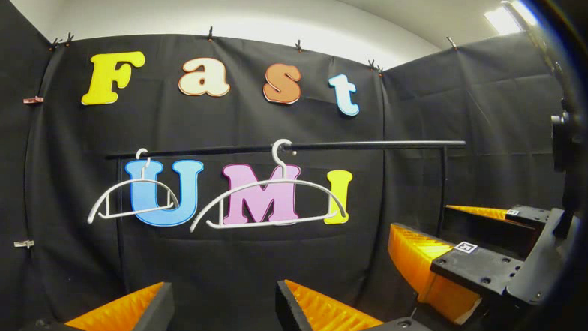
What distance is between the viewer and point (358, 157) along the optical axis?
1.242 meters

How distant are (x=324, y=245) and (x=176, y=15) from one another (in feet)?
6.046

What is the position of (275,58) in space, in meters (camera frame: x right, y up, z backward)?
(-0.064, 0.641, -1.166)

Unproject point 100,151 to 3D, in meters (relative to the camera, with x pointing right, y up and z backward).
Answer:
(-0.768, 0.070, -0.736)

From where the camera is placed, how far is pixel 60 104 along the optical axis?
0.640 meters

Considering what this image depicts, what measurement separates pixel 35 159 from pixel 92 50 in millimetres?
667

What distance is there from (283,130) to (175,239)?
2.389 ft

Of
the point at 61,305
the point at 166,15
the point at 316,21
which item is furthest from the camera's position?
the point at 316,21

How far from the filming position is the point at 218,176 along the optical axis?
36.99 inches

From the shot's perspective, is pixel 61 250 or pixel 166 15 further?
pixel 166 15

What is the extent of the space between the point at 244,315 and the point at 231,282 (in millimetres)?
235

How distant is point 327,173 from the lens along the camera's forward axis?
116.7 cm

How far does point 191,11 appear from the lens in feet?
4.089

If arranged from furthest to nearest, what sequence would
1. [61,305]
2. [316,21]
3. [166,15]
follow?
[316,21] → [166,15] → [61,305]

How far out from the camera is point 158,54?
89.1cm

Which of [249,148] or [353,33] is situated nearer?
[249,148]

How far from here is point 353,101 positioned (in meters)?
1.311

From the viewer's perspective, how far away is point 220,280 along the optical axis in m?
0.893

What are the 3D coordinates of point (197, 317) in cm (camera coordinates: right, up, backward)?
(-38.4, -80.8, -83.3)

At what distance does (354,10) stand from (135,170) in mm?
2368

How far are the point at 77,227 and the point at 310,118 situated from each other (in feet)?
4.026

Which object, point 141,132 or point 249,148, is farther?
point 141,132

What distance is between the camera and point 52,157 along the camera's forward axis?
61.4 cm
